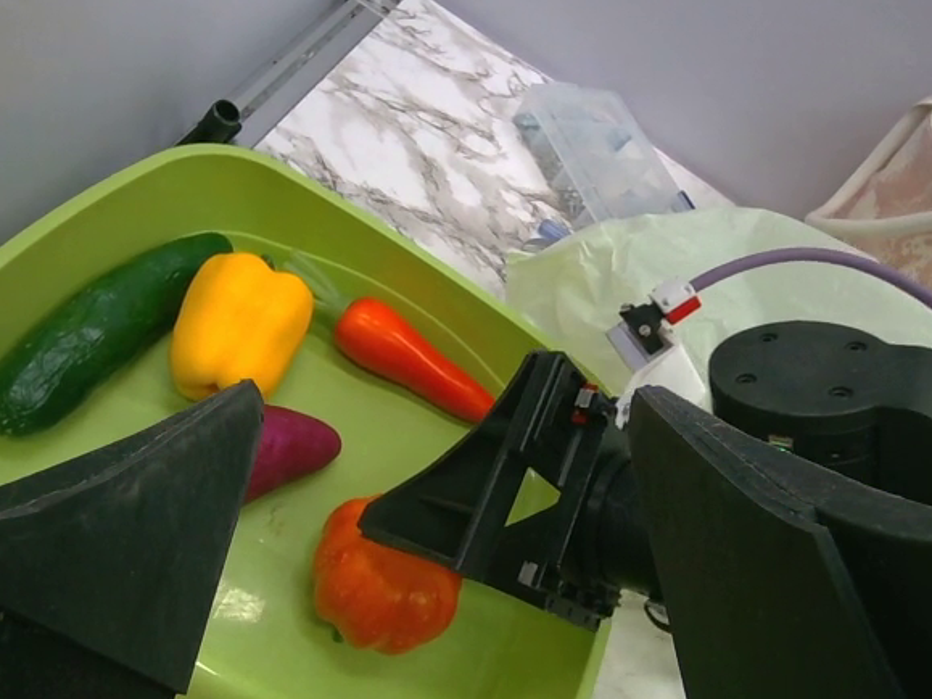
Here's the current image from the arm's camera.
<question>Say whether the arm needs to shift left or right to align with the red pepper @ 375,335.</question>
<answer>That's left.</answer>
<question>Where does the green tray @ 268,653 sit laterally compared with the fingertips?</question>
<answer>It's 4.0 inches to the left.</answer>
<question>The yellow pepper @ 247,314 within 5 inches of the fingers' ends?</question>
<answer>No.</answer>
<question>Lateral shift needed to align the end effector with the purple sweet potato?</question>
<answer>Around 3.6 inches to the left.</answer>
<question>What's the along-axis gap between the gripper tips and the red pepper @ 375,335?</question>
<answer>7.1 inches more.</answer>
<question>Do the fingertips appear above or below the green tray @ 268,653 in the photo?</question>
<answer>The fingertips appear above the green tray @ 268,653 in the photo.</answer>
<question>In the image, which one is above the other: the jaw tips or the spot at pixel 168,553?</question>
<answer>The jaw tips appear above the spot at pixel 168,553 in the image.</answer>
